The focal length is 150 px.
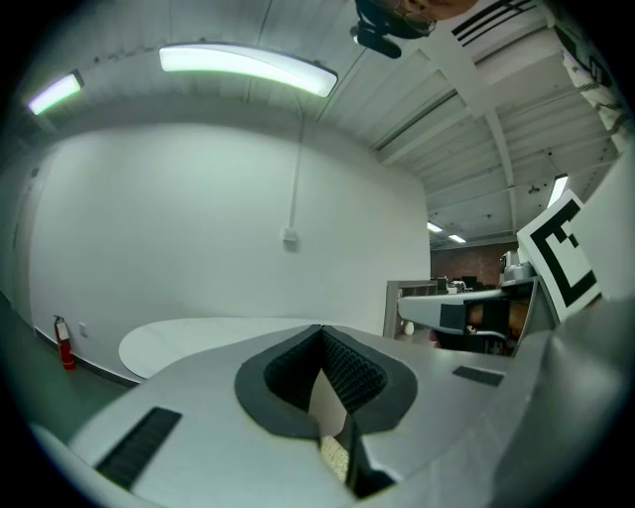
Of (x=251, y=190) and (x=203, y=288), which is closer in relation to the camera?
(x=203, y=288)

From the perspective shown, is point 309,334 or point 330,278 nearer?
point 309,334

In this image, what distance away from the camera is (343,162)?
1342 mm

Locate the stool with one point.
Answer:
(335, 458)

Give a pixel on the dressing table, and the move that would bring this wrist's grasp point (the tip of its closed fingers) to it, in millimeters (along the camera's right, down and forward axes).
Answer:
(198, 337), offset (-568, 343, 414)

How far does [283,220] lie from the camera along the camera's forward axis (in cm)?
105.3

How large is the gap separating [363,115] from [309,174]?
88.8 centimetres

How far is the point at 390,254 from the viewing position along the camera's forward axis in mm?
1497

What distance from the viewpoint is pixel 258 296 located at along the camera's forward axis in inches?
37.00

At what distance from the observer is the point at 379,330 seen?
1.356 metres

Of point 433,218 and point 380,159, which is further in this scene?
point 433,218

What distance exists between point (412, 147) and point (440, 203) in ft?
7.039

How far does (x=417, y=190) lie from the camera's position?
1.907 meters

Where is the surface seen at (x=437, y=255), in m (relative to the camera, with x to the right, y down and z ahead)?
(4.699, 0.123, 5.106)

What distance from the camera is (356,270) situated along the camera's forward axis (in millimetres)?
1292

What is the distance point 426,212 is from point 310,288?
2.075m

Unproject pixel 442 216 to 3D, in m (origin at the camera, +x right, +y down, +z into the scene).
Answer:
(3.181, -0.932, 3.209)

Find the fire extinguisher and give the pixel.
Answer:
(64, 341)

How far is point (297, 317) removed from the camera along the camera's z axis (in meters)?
1.037

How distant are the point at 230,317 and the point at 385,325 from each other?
4.544 ft
